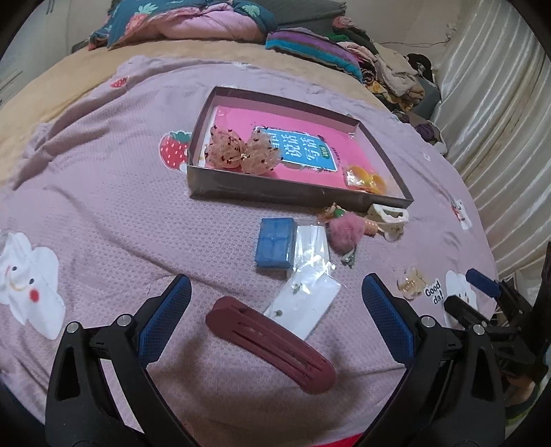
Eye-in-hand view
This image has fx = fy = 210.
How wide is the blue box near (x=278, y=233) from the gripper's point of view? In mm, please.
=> 30
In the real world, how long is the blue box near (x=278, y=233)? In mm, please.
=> 43
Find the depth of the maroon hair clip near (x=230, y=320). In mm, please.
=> 135
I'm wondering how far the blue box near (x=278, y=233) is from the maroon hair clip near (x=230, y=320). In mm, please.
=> 81
